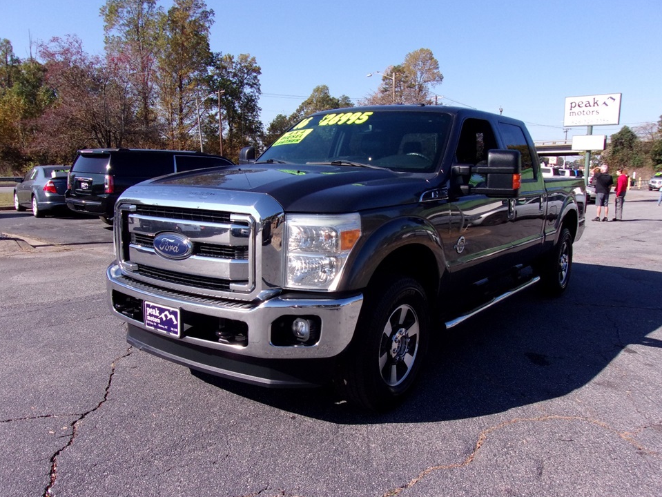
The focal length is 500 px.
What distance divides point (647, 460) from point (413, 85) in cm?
4502

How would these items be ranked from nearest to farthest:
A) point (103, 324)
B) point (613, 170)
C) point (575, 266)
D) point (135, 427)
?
point (135, 427) → point (103, 324) → point (575, 266) → point (613, 170)

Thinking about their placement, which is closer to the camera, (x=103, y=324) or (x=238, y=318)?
(x=238, y=318)

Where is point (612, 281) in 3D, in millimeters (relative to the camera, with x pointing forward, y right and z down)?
(7245, 4118, 488)

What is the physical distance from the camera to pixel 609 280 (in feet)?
24.1

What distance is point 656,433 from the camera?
119 inches

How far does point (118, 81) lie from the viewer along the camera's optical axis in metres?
24.9

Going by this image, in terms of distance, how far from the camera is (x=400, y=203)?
10.2 ft

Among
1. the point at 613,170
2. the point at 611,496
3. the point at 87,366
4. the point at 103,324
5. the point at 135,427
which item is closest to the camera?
the point at 611,496

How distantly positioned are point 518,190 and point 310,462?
90.2 inches

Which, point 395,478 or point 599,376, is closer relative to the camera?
point 395,478

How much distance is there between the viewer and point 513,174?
11.2 ft

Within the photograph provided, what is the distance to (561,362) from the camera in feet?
13.5

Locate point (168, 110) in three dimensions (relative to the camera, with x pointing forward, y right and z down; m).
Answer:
(35.32, -11.43, -9.72)

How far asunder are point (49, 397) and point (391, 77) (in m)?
41.7

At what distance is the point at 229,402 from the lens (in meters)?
3.30

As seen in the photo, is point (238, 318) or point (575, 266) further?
point (575, 266)

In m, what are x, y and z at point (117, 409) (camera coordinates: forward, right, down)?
(3.18, -1.34, 1.01)

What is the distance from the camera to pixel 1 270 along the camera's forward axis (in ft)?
24.1

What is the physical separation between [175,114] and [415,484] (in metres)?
37.9

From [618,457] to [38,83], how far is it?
63842 mm

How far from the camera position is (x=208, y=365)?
2893 millimetres

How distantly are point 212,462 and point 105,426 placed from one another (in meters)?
0.80
